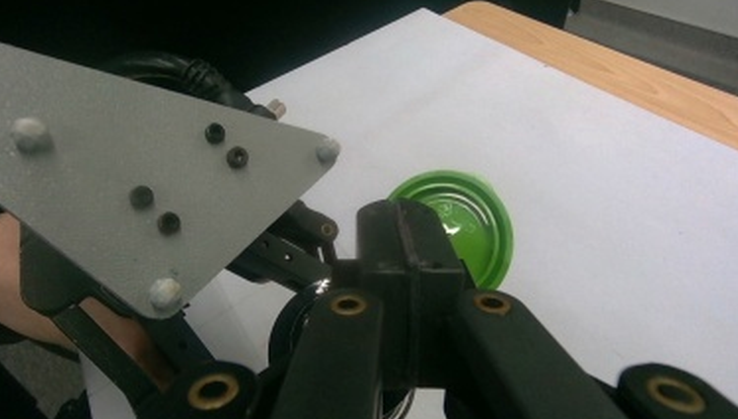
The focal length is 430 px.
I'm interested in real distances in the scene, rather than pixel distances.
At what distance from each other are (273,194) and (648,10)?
1919mm

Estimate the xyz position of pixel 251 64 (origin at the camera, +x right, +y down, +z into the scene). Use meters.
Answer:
(-0.164, -0.202, 0.592)

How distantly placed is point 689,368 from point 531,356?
0.248m

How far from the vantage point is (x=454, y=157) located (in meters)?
0.382

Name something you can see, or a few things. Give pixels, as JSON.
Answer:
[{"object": "green cap", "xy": [466, 228]}]

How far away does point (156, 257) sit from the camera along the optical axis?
0.221 ft

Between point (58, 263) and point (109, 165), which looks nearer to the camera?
point (109, 165)

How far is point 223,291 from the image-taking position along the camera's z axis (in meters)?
0.319

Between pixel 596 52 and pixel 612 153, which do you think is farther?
pixel 596 52

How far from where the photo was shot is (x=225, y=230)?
0.245 feet

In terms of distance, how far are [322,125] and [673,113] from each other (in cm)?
33.5

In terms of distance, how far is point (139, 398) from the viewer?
0.330ft

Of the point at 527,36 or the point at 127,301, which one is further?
the point at 527,36

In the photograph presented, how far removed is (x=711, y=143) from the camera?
0.357 meters

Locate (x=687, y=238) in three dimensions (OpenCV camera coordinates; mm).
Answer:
(221, 20, 304)

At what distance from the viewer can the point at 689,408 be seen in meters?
0.063

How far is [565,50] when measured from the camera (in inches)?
19.49

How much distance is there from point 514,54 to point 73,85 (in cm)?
48.0
